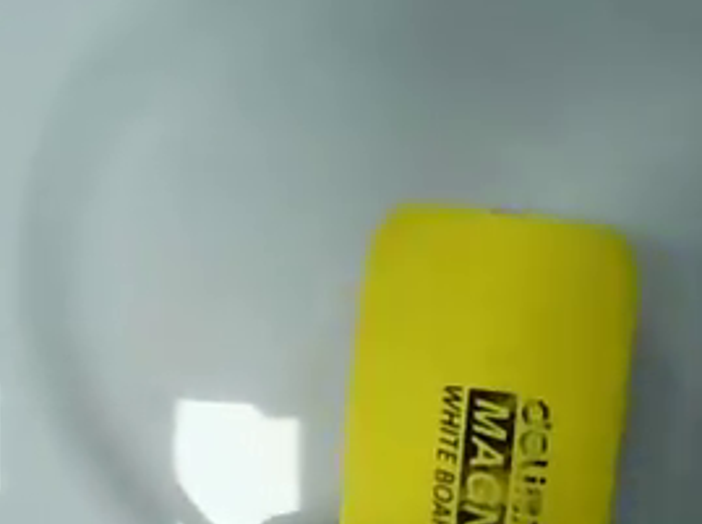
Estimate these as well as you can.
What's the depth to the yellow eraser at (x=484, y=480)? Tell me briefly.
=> Roughly 86 mm from the viewpoint.
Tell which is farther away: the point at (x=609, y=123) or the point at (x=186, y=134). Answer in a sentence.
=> The point at (x=186, y=134) lies farther out.
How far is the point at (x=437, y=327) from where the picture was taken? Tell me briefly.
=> Approximately 95 mm.
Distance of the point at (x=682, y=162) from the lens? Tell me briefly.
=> Depth: 116 mm.
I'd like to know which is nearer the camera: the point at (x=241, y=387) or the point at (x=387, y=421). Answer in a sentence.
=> The point at (x=387, y=421) is closer.
